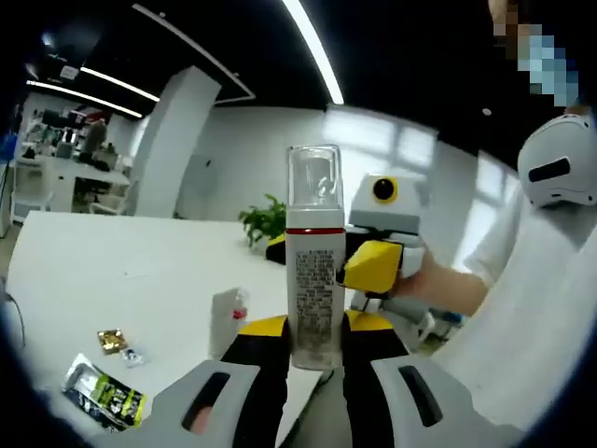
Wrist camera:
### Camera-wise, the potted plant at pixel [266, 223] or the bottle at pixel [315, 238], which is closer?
The bottle.

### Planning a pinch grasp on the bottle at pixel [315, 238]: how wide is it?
2.6 centimetres.

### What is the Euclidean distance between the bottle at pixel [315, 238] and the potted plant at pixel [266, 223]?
102.4 centimetres.

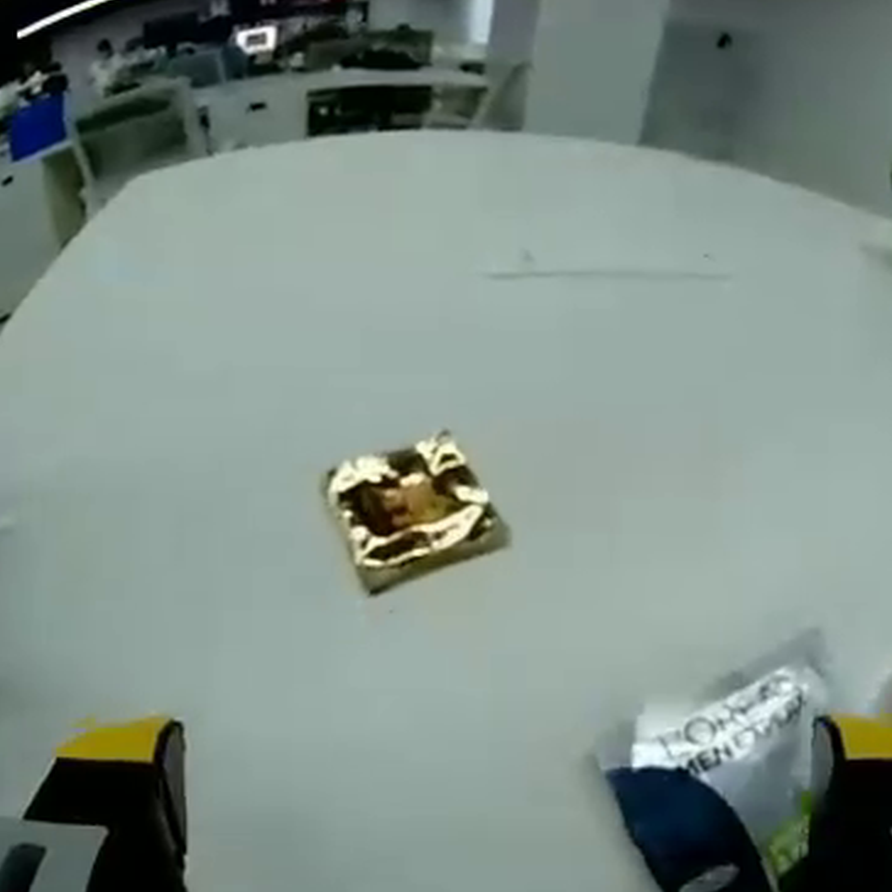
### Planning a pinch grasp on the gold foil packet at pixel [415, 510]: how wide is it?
6.3 centimetres.

